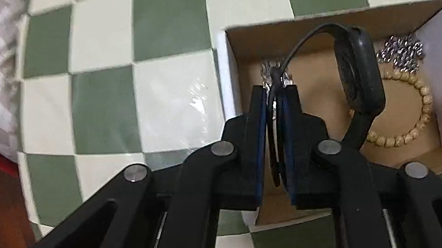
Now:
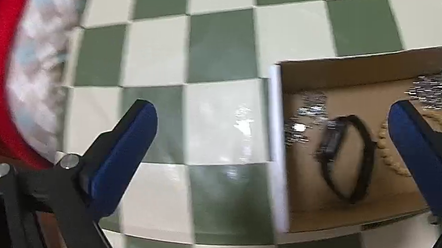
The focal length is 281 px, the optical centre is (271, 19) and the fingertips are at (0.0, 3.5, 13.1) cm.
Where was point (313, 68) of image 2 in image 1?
[269, 33]
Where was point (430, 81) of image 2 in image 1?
[401, 42]
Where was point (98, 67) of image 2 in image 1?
[46, 55]
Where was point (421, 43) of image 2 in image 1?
out of view
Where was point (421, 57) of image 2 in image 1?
[390, 15]
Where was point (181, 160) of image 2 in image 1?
[138, 148]
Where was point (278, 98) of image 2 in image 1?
[228, 68]
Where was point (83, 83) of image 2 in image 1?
[32, 75]
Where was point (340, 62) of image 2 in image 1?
[297, 24]
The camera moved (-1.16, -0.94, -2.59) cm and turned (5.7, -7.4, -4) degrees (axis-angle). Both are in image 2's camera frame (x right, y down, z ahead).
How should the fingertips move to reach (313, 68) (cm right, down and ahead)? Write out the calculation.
In image 1: (269, 33)
Lens distortion: too large to triangulate
Estimated depth ~ 21.2 cm
Right of the camera ~ 3.3 cm
Down from the camera ~ 3.8 cm
Offset = (right, down, depth) - fingertips = (3.3, 3.8, 21.2) - (0.0, 3.5, 13.1) = (3.3, 0.3, 8.1) cm
Is that point where the fingertips would close? no
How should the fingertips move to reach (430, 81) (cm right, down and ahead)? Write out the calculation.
In image 1: (401, 42)
Lens distortion: too large to triangulate
Estimated depth ~ 24.7 cm
Right of the camera ~ 16.1 cm
Down from the camera ~ 6.3 cm
Offset = (right, down, depth) - fingertips = (16.1, 6.3, 24.7) - (0.0, 3.5, 13.1) = (16.1, 2.8, 11.6) cm
Is that point where the fingertips would close? no
